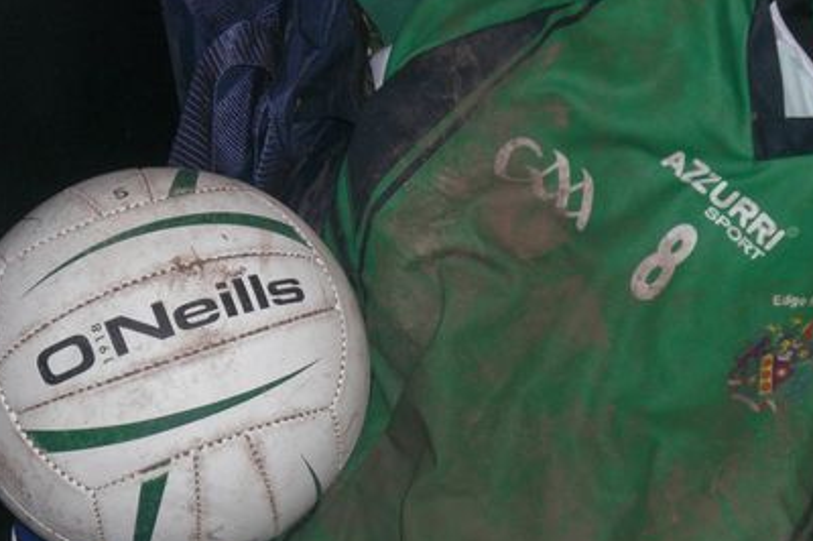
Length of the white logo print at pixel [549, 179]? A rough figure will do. Roughly 67 millimeters.
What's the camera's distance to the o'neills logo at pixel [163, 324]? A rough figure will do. Roughly 862 millimeters.
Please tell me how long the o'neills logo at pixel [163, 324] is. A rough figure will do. Roughly 140 millimeters.
